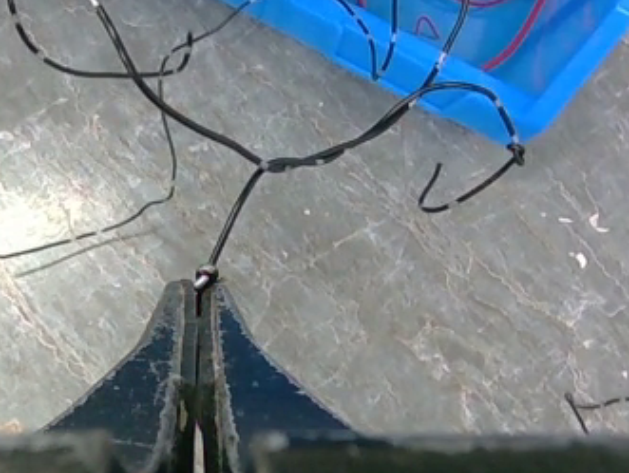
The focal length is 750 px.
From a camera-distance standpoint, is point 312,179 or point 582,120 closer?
point 312,179

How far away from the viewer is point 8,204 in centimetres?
36.1

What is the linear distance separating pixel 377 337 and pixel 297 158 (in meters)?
0.10

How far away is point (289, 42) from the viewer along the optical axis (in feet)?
1.37

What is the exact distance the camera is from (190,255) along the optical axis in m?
0.38

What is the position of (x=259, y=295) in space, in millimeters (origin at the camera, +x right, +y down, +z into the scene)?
(-29, 30, 384)

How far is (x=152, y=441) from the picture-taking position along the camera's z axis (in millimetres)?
73

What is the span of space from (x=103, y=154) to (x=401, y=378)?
193mm

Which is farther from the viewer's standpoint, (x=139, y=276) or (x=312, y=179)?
(x=312, y=179)

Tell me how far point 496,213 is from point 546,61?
0.09 metres

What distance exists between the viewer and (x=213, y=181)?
1.279 ft

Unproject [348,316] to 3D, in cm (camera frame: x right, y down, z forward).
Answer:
(1.7, 4.1, 39.3)

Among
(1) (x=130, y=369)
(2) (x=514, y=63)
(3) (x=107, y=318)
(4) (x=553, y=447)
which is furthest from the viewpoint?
(2) (x=514, y=63)

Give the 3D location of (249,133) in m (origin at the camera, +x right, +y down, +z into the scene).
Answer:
(-0.035, -0.056, 0.401)

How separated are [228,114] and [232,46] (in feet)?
0.13

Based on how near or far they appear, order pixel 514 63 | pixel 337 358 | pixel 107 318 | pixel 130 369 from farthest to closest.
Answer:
pixel 514 63 > pixel 337 358 > pixel 107 318 > pixel 130 369

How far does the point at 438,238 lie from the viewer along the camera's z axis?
41.5cm

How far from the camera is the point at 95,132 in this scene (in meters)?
0.38

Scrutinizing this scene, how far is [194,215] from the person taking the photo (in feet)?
1.26

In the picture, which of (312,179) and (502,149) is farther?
(502,149)

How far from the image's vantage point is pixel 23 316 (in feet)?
1.15

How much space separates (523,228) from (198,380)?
0.35 metres

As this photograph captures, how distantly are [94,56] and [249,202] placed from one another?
116mm
